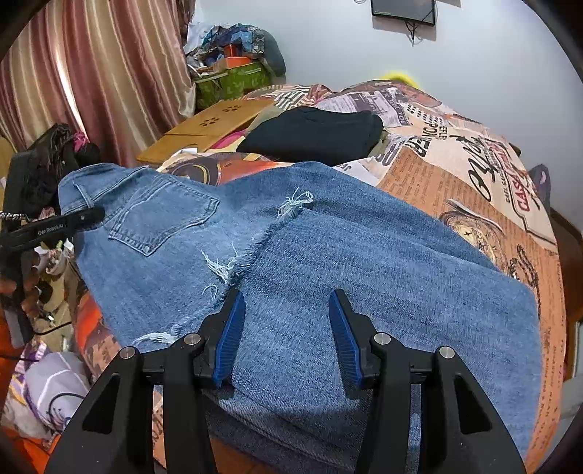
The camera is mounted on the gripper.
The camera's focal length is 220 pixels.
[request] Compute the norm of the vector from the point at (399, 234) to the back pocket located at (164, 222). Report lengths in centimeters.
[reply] Looks like 20.6 centimeters.
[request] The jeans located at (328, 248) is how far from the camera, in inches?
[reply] I'd say 5.6 inches.
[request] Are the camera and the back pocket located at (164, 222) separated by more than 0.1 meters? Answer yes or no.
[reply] yes
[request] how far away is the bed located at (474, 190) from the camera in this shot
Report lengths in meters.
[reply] I'd estimate 0.258 meters.
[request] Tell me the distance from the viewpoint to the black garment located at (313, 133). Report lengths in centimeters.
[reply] It's roughly 36.4 centimeters from the lens.
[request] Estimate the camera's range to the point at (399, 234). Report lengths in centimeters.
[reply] It's about 15.6 centimeters away.
